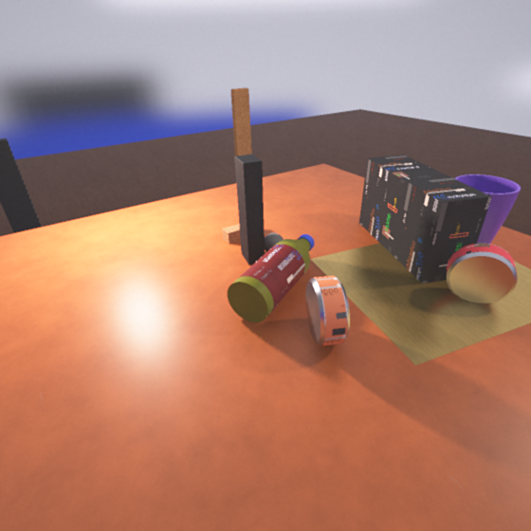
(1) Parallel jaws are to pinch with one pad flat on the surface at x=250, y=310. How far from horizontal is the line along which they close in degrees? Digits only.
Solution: 0
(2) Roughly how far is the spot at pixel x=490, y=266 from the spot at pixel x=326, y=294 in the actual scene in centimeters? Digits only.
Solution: 24.5
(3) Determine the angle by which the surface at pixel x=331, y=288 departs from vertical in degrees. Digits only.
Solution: 76
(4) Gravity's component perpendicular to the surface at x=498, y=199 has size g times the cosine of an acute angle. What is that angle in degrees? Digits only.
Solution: 88
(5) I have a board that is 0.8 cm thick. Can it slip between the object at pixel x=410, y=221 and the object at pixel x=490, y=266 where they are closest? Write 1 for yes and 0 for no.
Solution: 1
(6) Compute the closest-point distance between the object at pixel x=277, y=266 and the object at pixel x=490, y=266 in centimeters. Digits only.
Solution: 20.0
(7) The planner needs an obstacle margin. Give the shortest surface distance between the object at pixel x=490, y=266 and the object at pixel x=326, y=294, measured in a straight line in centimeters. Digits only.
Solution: 17.9
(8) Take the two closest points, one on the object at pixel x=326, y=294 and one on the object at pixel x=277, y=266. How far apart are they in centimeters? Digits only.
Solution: 3.4
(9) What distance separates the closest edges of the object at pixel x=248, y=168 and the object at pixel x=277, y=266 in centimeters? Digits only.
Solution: 2.8
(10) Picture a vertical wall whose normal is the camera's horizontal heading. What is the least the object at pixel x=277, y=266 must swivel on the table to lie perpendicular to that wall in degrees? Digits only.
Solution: 31
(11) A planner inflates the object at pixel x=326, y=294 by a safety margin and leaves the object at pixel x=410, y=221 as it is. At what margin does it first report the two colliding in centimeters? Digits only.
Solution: 17.4
